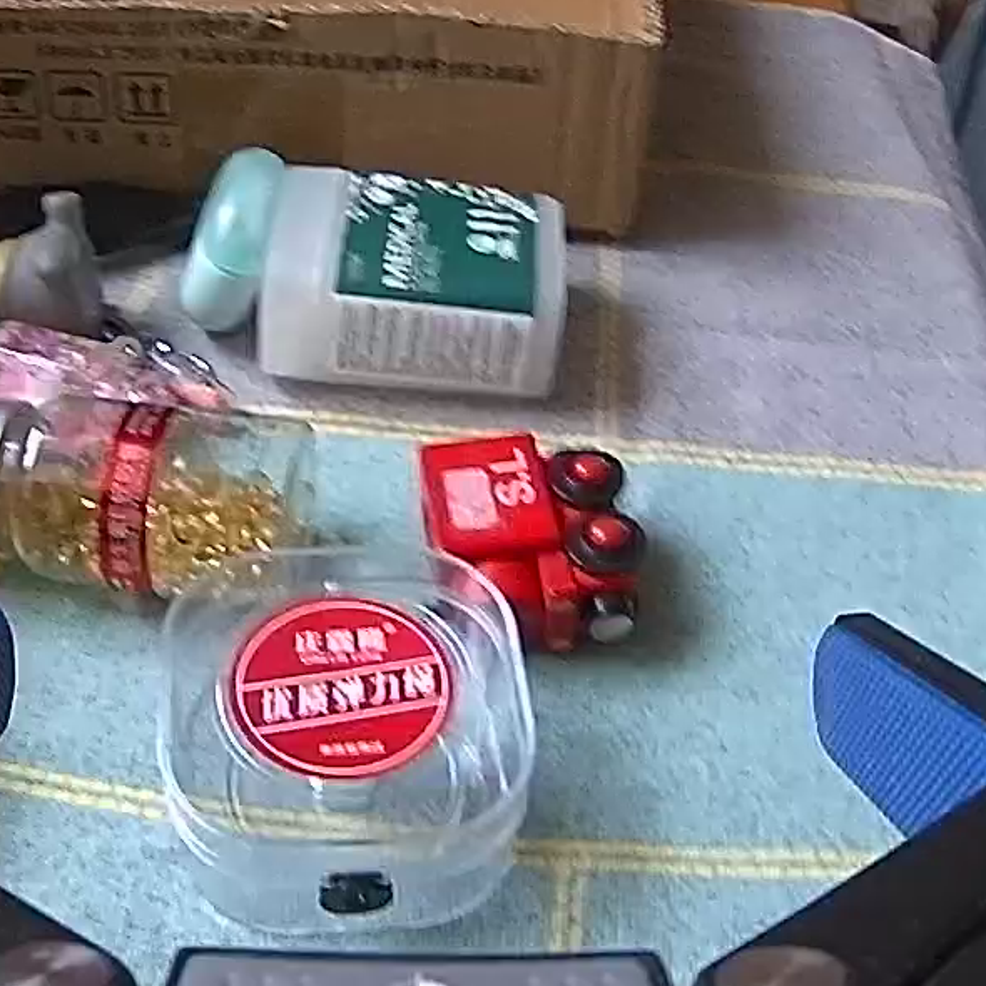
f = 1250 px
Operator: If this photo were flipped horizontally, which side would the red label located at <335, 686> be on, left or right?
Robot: right
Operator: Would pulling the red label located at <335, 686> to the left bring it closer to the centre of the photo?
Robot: no
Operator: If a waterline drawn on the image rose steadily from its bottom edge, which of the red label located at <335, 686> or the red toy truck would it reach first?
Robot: the red label
